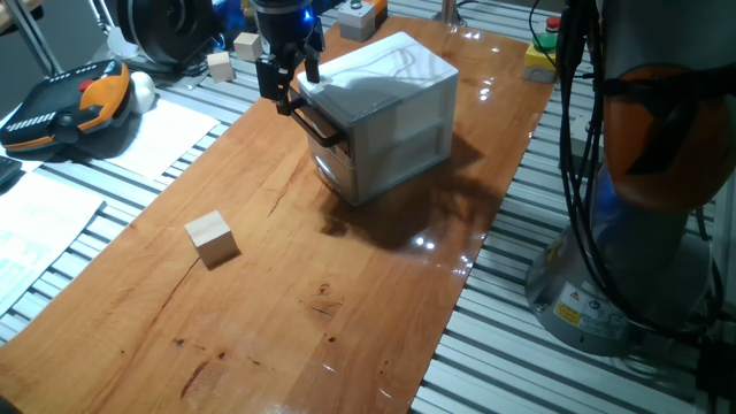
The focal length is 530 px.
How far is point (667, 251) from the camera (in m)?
0.65
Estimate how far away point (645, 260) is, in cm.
64.7
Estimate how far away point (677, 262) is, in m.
0.65
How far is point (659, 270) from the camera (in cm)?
64.9
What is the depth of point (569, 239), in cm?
71.0
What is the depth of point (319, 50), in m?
0.83
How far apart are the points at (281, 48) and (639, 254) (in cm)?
53.7
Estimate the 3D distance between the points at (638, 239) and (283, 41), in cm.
52.4
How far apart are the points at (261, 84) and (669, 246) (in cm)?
57.0
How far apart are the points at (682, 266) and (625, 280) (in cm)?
7.0
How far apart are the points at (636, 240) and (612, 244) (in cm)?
2.8
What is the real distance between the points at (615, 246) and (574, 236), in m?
0.06
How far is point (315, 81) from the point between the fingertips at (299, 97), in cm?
4.4
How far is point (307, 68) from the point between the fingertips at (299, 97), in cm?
5.0
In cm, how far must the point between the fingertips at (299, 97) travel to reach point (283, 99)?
5.9
